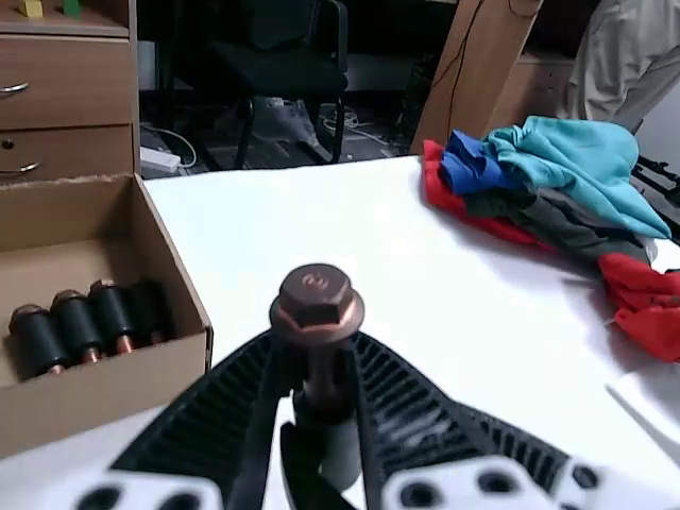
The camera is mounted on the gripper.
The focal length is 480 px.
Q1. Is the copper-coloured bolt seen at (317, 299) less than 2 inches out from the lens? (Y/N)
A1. N.

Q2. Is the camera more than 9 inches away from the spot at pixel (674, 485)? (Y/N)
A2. Y.

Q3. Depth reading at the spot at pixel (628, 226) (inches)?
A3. About 17.5 inches.

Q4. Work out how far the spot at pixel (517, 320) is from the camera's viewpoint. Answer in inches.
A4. About 15.4 inches.

